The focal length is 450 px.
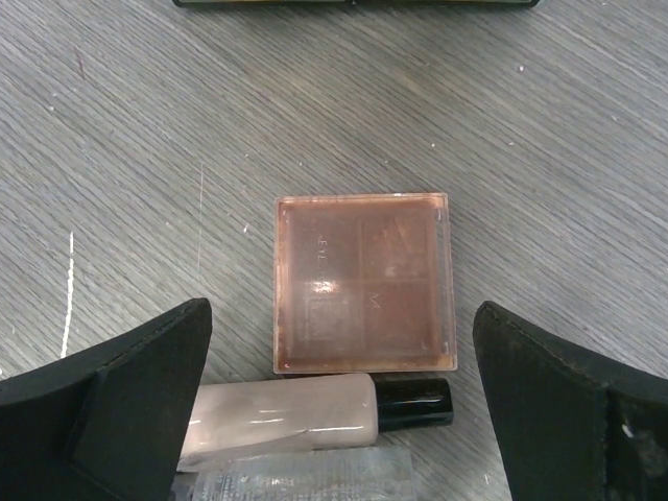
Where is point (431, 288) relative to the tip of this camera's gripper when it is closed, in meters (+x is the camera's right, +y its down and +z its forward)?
(0.035, -0.006, 0.020)

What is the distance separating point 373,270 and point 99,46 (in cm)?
16.1

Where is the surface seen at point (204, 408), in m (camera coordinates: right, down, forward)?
(-0.045, 0.055, 0.157)

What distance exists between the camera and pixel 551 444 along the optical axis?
91mm

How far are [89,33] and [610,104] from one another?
0.764ft

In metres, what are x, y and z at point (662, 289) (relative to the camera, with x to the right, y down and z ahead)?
(0.130, 0.015, 0.173)

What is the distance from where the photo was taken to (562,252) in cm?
17.8

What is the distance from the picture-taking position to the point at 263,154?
0.192 meters

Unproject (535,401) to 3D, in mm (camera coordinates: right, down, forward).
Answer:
(45, 34, 99)

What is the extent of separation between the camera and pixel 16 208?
0.194 metres

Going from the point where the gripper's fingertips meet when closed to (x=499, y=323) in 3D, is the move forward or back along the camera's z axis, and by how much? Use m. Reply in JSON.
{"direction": "back", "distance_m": 0.027}

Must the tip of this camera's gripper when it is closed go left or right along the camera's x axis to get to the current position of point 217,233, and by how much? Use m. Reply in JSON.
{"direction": "left", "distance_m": 0.049}

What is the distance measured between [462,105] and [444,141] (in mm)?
18

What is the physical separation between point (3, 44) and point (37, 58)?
1.8cm

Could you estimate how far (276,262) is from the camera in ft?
0.578

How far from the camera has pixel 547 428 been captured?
0.093m

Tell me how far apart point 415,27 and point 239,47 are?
7.9 cm

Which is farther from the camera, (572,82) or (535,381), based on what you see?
(572,82)

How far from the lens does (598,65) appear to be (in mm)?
192

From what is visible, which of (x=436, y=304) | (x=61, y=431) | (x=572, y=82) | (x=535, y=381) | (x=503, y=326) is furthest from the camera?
(x=572, y=82)

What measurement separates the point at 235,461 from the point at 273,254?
78 millimetres

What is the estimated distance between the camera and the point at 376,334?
16.8 centimetres

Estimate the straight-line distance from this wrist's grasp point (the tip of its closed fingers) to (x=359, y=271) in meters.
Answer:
0.028

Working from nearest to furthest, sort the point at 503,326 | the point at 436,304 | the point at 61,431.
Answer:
the point at 61,431
the point at 503,326
the point at 436,304

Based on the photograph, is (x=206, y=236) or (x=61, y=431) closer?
(x=61, y=431)

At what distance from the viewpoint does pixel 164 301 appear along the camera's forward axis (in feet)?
0.601
